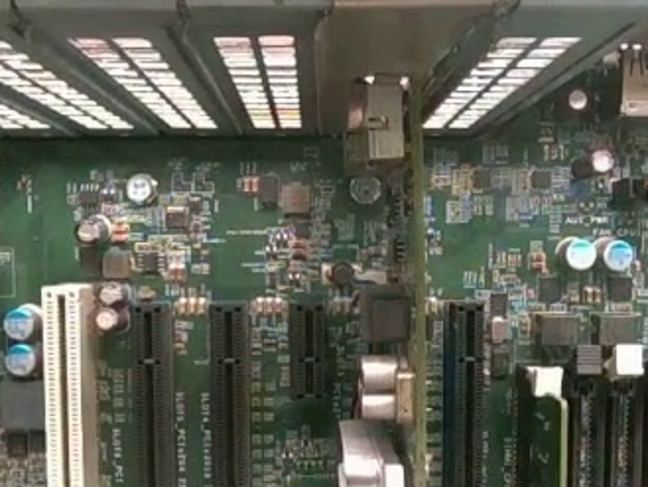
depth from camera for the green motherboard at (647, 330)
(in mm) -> Close to 205 millimetres.
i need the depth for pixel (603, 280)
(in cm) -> I'd say 21 centimetres.
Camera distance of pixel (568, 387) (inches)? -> 8 inches, roughly.
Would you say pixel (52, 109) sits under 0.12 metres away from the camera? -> no
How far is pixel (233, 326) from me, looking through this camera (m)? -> It's about 0.20 metres away.
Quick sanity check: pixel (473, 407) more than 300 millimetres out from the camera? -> no
